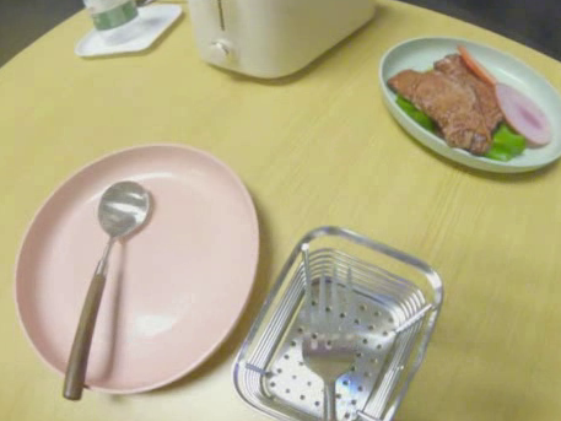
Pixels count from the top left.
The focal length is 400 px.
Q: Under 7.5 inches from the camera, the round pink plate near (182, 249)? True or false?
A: False
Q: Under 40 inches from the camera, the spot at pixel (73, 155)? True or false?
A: True
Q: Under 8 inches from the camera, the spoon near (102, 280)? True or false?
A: False
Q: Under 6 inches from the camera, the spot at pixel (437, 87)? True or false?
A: False
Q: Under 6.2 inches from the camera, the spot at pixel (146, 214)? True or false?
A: False
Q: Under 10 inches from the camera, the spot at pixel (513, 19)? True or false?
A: False
